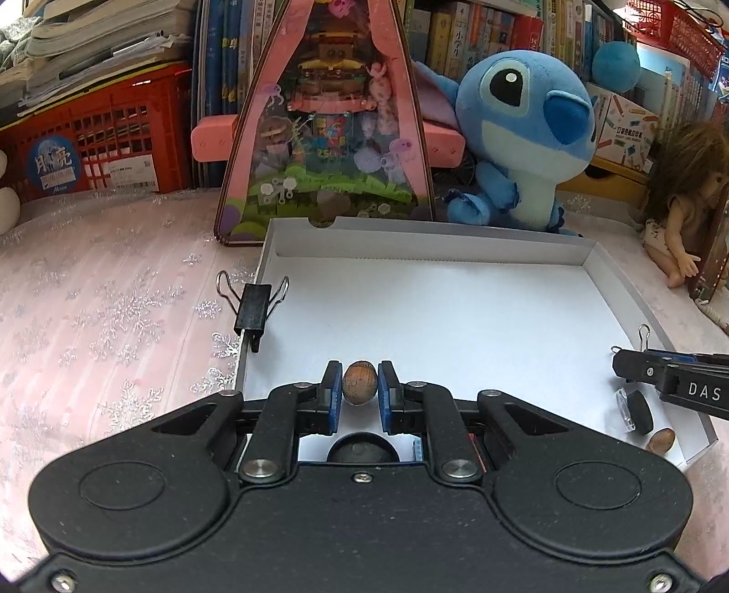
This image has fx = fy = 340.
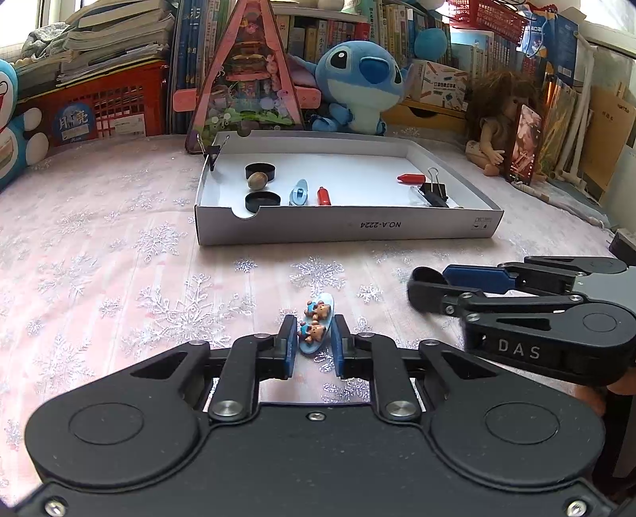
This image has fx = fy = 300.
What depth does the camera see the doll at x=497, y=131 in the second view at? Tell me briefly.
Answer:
Its depth is about 49.3 cm.
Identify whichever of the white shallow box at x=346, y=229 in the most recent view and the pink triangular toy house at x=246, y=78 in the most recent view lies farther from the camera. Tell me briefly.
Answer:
I think the pink triangular toy house.
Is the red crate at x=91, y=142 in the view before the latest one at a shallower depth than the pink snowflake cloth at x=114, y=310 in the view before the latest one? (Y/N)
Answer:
N
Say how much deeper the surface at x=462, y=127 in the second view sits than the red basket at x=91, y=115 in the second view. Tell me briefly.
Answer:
The surface at x=462, y=127 in the second view sits 19.0 cm further back.
